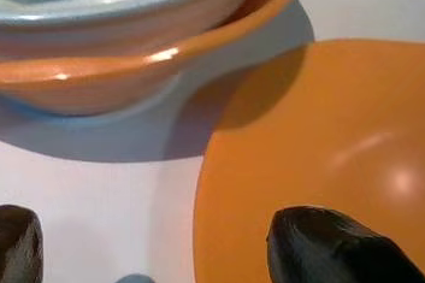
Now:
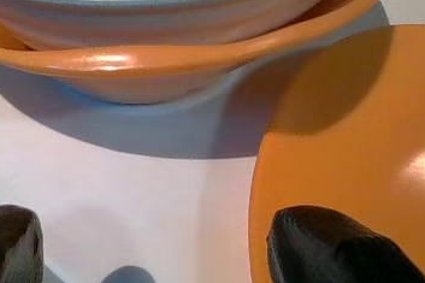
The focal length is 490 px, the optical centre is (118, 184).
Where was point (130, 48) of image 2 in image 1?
[66, 60]
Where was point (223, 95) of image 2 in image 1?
[169, 105]
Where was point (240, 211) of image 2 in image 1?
[184, 210]
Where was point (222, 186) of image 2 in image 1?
[167, 188]
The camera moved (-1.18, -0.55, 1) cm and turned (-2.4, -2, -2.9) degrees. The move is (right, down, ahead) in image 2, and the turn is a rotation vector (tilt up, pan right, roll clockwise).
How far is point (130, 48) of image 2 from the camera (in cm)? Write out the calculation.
Same point in image 1: (66, 60)
Lens distortion: small
Without the rotation = (66, 60) rotated by (2.4, 2, 2.9) degrees = (90, 36)
Disparity in x = 90 - 130 = -40 px
Pixels from centre = 90 - 118 = -28 px
Depth = (focal length * move right - pixels from centre * move ahead) / disparity = (490 * (-1.18) - (-28) * 1) / (-40) = (-578.2 - (-28)) / (-40) = -550.2 / (-40) = 13.8 cm
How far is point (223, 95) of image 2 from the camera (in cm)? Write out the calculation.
Same point in image 1: (169, 105)
Lens distortion: small
Without the rotation = (169, 105) rotated by (2.4, 2, 2.9) degrees = (191, 87)
Disparity in x = 191 - 223 = -32 px
Pixels from centre = 191 - 118 = 73 px
Depth = (focal length * move right - pixels from centre * move ahead) / disparity = (490 * (-1.18) - 73 * 1) / (-32) = (-578.2 - 73) / (-32) = -651.2 / (-32) = 20.4 cm
